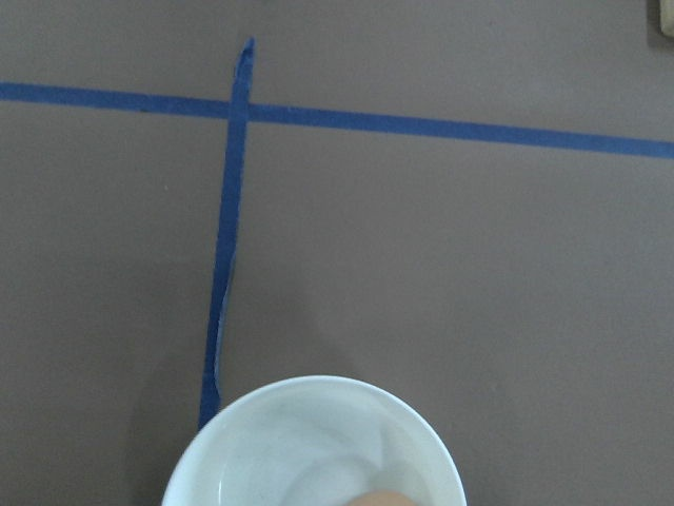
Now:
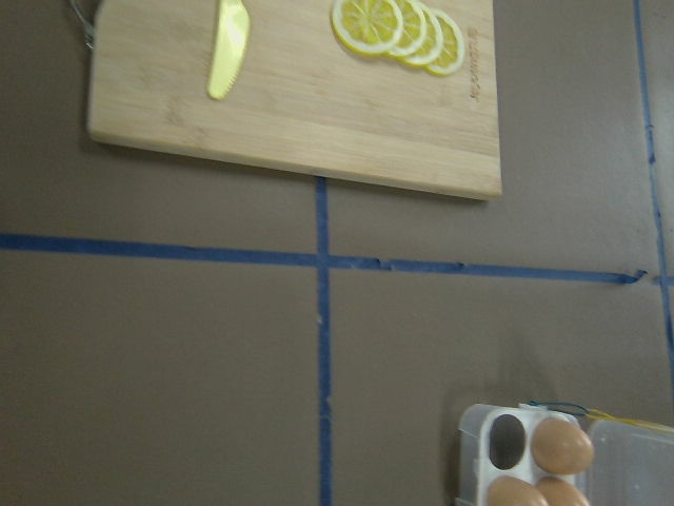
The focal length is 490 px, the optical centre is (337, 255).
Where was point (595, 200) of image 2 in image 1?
out of view
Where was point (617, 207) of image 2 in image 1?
out of view
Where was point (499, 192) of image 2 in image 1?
out of view
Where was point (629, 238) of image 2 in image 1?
out of view
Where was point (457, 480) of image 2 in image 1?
out of view
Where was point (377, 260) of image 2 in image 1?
out of view
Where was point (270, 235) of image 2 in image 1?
out of view
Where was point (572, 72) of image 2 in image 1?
out of view
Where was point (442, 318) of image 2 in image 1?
out of view
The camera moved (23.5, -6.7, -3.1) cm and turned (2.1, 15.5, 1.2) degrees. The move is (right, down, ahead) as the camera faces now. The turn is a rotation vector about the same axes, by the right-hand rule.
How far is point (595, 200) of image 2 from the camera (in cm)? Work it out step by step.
Match in image 1: out of view, so can't triangulate
Depth ≈ 52.0 cm
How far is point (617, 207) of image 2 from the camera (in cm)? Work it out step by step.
Match in image 1: out of view, so can't triangulate
Depth ≈ 53.2 cm
